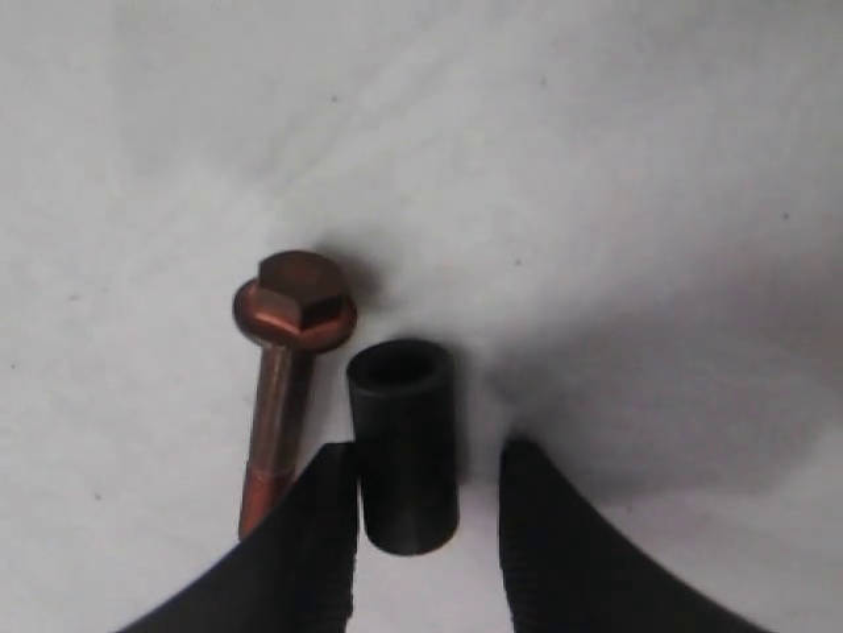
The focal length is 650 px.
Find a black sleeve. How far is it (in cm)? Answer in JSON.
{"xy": [405, 397], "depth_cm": 10.1}
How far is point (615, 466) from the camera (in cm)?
11.0
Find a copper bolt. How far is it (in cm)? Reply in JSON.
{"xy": [279, 383], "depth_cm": 11.0}
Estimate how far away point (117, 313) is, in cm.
13.0
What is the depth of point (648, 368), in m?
0.102
